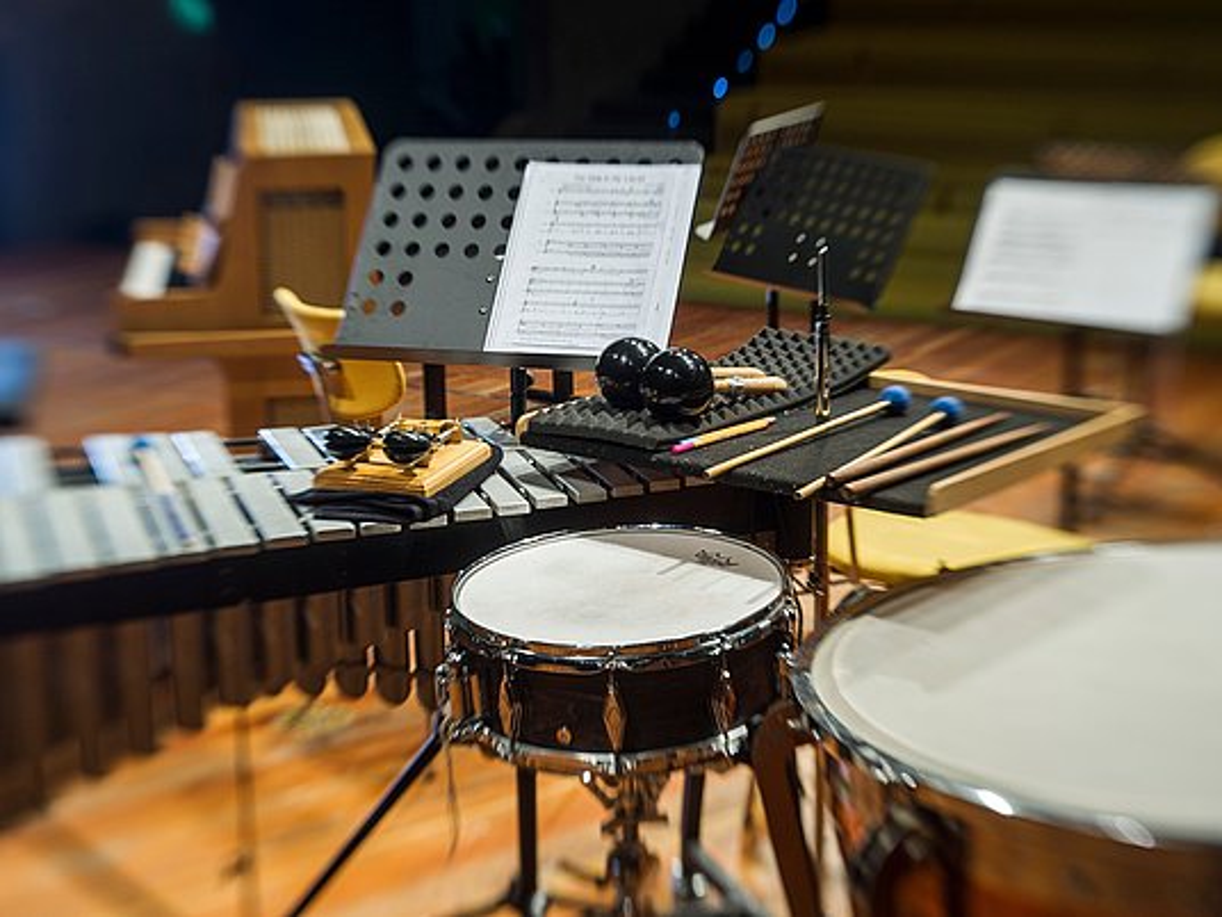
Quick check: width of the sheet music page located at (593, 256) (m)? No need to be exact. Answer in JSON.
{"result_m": 0.25}
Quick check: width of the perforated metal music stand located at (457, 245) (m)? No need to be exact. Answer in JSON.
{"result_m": 0.42}
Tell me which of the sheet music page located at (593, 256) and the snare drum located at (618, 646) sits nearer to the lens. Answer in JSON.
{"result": "snare drum"}
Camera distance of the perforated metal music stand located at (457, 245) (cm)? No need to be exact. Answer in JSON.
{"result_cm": 295}
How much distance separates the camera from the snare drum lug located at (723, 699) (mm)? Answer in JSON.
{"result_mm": 2470}
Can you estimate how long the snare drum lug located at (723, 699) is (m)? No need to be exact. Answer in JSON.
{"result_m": 0.09}
